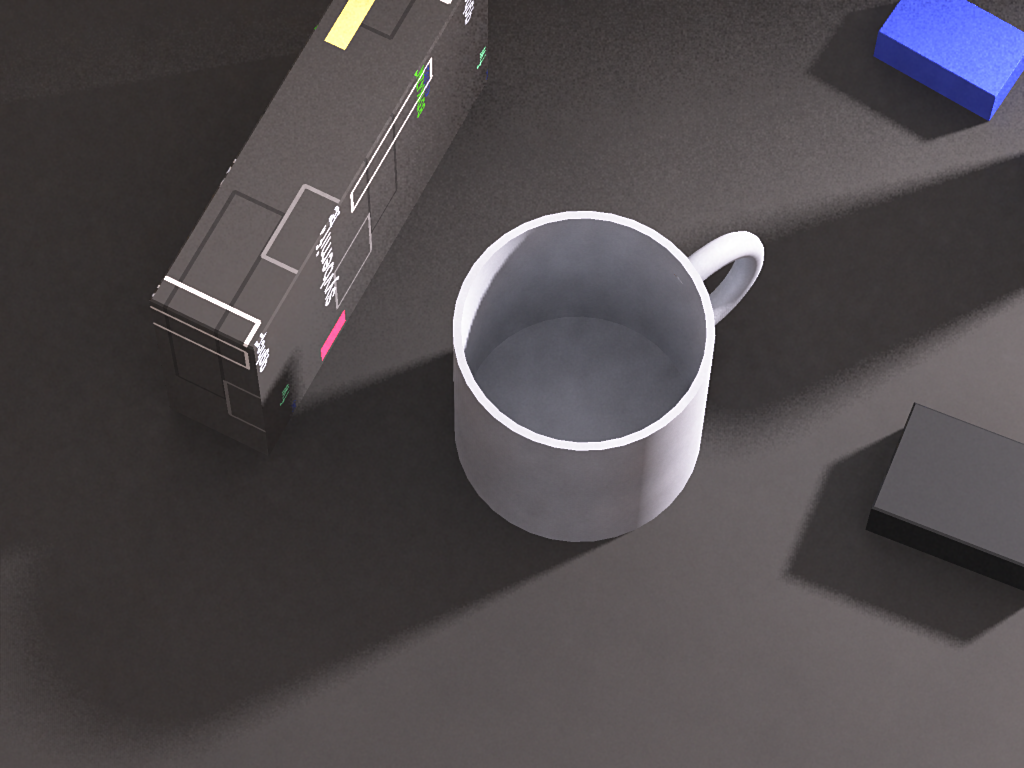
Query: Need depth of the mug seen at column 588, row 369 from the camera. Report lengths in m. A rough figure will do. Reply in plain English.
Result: Looks like 1.4 m.
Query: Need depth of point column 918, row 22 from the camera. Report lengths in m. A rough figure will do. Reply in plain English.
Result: Looks like 1.4 m.
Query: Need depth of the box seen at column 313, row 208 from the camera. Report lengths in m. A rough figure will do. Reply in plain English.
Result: Looks like 1.3 m.
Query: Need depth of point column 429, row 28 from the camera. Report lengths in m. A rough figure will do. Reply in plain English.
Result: Looks like 1.4 m.
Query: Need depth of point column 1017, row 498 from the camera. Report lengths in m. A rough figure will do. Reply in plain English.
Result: Looks like 1.4 m.
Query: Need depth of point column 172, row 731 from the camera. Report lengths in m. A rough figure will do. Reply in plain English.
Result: Looks like 1.4 m.
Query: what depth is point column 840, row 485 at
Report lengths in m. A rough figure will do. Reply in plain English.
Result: It's 1.4 m away.
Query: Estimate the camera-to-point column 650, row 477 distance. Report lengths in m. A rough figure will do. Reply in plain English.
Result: I'd say 1.3 m.
